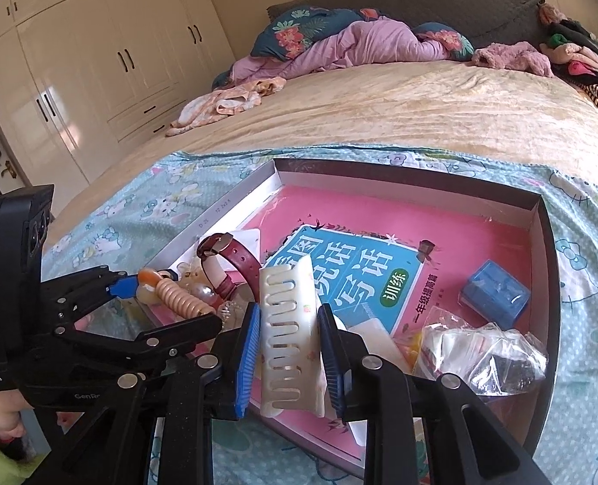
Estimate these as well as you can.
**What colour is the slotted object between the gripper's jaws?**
white or cream

**Does the camera see the blue box near (x=497, y=292) at a greater distance than the surface at (x=332, y=207)?**
no

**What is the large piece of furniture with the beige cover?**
bed

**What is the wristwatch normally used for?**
telling the time

